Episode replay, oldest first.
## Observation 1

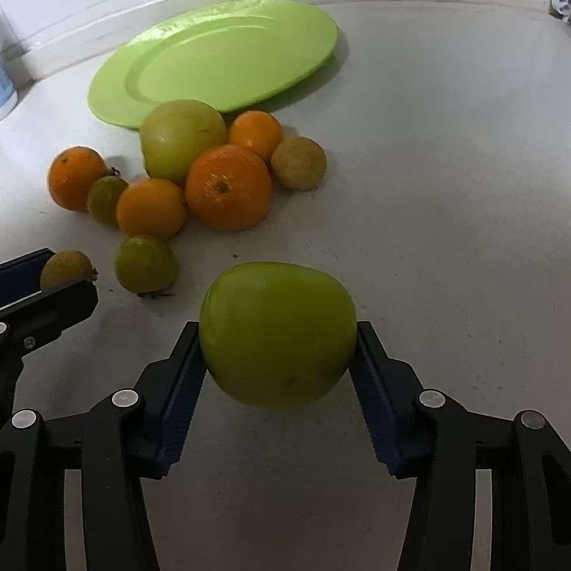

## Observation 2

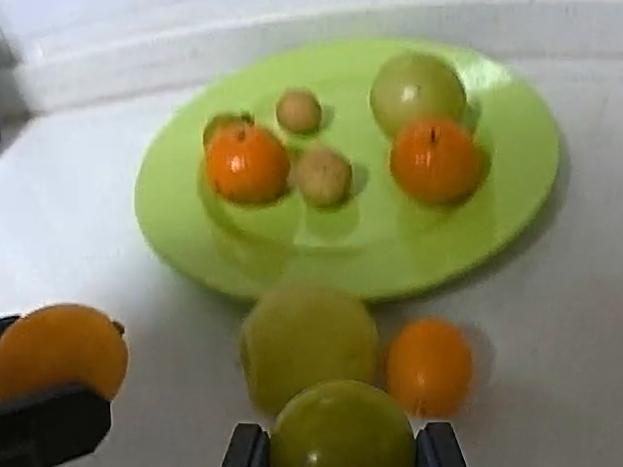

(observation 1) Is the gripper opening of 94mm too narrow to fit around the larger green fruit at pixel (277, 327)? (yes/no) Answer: no
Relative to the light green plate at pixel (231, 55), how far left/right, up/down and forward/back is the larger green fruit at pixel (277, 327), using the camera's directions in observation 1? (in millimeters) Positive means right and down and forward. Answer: 39, 177, -189
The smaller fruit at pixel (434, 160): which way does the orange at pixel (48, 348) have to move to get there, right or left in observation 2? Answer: right
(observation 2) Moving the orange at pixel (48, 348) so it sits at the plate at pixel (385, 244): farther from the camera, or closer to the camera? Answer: farther
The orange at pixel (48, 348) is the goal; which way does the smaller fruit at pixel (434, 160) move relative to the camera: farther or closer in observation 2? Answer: closer
